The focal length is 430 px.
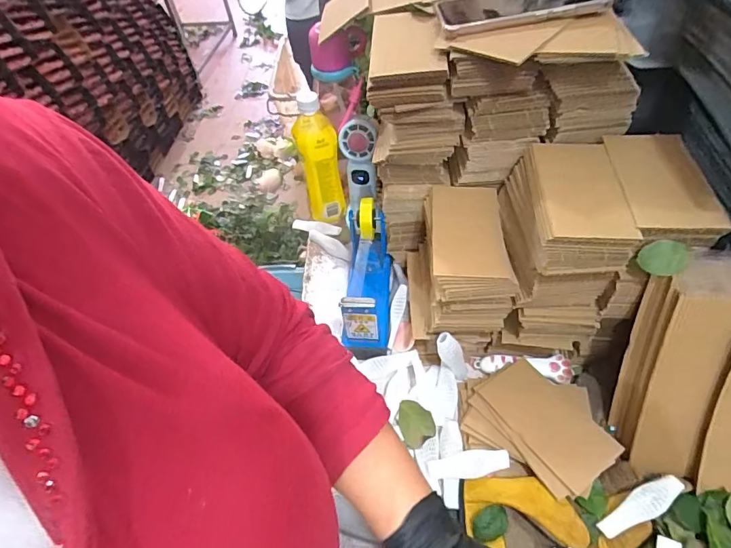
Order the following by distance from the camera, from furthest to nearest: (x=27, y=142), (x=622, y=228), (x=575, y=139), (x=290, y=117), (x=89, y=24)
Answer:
(x=290, y=117) → (x=89, y=24) → (x=575, y=139) → (x=622, y=228) → (x=27, y=142)

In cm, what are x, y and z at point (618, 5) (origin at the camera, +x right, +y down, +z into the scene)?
(27.1, -28.7, 46.3)

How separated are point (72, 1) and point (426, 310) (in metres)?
1.863

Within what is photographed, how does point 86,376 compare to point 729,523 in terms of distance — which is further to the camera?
point 729,523

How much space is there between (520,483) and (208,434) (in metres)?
0.391

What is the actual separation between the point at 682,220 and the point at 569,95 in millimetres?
169

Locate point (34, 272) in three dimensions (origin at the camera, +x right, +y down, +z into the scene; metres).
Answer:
(-0.124, -0.001, 0.162)

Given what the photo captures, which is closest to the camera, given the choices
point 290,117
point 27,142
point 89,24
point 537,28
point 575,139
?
point 27,142

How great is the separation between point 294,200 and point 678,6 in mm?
1950

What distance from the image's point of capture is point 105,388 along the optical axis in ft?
0.531

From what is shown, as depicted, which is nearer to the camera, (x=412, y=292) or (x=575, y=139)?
(x=575, y=139)

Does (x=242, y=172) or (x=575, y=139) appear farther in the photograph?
(x=242, y=172)

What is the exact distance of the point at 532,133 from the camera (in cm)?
49.1

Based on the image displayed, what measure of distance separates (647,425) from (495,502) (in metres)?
0.180

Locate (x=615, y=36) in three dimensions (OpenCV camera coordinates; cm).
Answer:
(25.3, -24.0, 43.7)

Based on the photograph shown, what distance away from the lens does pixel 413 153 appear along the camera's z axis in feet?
1.714

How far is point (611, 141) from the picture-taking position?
47.8cm

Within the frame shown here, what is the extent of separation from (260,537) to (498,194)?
46.9 cm

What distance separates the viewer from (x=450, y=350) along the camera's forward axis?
526 mm

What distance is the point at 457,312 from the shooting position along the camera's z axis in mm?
492

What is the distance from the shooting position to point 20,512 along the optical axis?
136 millimetres

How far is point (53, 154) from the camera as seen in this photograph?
18.9 cm

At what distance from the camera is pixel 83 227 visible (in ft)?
0.610
